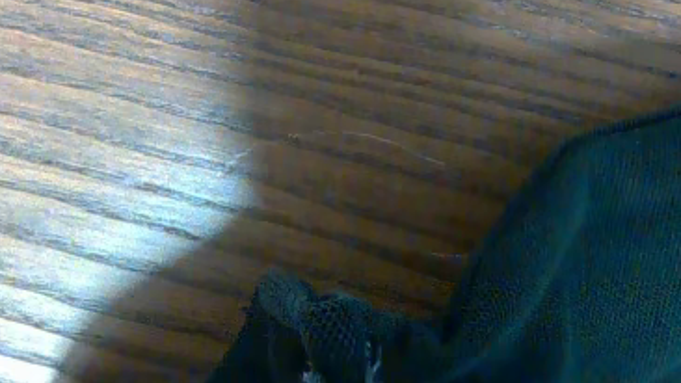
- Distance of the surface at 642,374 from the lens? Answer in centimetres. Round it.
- 14 cm
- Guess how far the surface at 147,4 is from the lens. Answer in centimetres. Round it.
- 13 cm
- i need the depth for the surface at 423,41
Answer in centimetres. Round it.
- 13 cm
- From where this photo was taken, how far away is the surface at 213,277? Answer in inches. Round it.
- 6 in
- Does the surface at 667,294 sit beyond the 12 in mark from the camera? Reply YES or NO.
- NO
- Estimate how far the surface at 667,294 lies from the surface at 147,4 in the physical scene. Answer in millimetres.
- 132 mm
